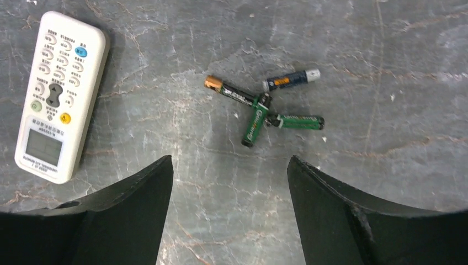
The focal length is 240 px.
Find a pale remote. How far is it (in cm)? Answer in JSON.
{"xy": [72, 43], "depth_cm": 17.3}
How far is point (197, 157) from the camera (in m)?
0.20
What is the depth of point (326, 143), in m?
0.19
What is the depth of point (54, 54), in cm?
17.6
